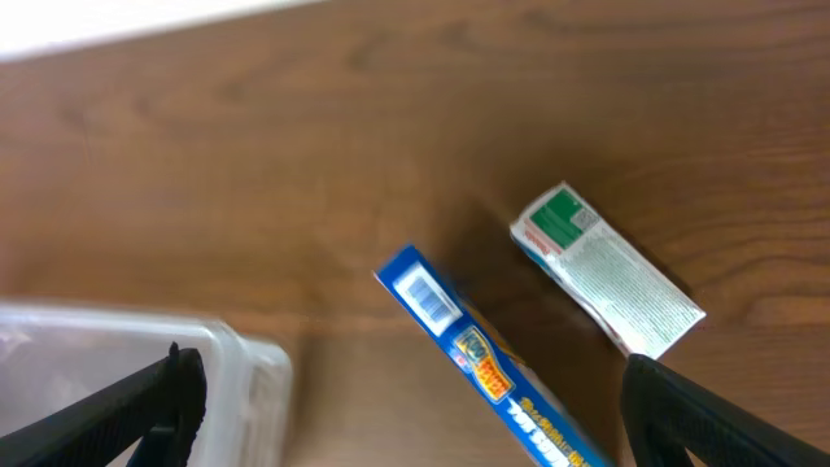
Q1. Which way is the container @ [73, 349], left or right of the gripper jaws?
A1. Left.

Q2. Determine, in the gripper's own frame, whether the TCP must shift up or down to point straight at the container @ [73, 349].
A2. Down.

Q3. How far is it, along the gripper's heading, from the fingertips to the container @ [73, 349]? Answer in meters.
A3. 0.216 m.

